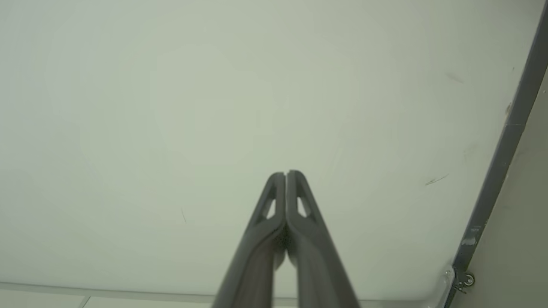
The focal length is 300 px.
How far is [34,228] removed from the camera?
0.900 meters

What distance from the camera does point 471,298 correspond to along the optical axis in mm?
863

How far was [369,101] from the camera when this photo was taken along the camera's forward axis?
705mm

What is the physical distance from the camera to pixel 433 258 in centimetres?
90.6

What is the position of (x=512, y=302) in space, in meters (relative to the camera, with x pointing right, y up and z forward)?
(0.608, -0.374, 0.693)

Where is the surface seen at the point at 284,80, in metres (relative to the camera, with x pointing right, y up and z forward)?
(0.022, 0.163, 0.691)

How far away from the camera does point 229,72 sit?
686mm

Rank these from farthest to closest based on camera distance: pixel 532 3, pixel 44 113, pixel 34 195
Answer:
pixel 34 195
pixel 44 113
pixel 532 3

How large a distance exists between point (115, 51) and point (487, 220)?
1.047 metres

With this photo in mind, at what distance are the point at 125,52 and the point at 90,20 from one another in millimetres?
85

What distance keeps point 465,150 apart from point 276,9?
1.835 ft

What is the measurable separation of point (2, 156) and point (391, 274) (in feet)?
3.985

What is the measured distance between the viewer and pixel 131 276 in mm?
972

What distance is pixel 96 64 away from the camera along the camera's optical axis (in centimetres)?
67.8

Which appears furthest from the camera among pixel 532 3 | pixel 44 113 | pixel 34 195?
pixel 34 195

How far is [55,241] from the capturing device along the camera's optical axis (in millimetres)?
921

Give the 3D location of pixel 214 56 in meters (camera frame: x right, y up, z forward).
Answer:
(-0.129, 0.209, 0.673)

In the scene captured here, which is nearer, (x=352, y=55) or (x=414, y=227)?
(x=352, y=55)

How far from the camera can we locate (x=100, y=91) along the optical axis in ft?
2.320

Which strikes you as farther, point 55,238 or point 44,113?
point 55,238

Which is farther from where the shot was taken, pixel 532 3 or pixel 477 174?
pixel 477 174

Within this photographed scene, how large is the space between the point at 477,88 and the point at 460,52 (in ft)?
0.307

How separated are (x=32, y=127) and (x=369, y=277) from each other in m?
1.077
